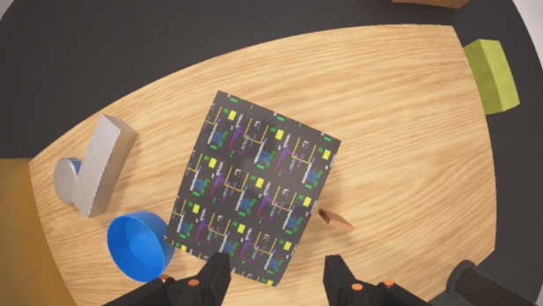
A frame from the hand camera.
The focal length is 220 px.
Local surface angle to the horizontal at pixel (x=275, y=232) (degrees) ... 0°
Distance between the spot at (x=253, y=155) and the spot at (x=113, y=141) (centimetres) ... 20.7 cm
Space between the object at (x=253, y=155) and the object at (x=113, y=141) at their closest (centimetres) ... 12.6 cm
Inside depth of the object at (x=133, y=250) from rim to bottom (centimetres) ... 4.7 cm
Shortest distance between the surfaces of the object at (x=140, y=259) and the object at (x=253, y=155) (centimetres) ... 2.8 cm
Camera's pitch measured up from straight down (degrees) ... 1°
